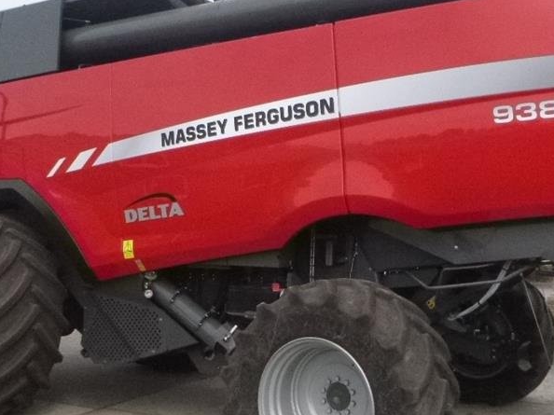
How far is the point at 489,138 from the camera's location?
4.09m

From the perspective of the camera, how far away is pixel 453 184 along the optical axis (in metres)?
4.19

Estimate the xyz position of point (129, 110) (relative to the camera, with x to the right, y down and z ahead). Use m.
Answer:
(-0.95, -0.63, 5.33)

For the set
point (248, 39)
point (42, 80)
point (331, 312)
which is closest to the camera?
point (331, 312)

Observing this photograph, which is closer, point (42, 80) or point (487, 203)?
point (487, 203)

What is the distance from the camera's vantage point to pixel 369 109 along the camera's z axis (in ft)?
14.5

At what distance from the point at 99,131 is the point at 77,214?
0.58m

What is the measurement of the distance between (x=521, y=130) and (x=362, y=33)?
1075 mm

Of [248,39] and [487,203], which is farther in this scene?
[248,39]

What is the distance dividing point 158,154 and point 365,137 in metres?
1.44

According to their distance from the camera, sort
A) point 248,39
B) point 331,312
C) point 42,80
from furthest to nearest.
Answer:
point 42,80 → point 248,39 → point 331,312

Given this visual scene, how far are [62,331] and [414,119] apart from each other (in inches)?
115

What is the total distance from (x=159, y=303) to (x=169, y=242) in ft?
1.76

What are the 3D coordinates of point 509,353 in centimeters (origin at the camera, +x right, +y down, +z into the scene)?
(167, 105, 591)

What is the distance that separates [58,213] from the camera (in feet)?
18.7

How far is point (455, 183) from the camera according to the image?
4.19 m

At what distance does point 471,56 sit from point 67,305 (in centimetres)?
368

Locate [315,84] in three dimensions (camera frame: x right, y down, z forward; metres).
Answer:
(0.22, -0.69, 4.60)

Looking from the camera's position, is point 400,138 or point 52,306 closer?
point 400,138

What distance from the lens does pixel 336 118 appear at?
177 inches

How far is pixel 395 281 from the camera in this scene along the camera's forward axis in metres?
4.83

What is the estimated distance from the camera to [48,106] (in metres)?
5.76

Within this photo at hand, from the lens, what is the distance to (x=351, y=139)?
4.45 meters
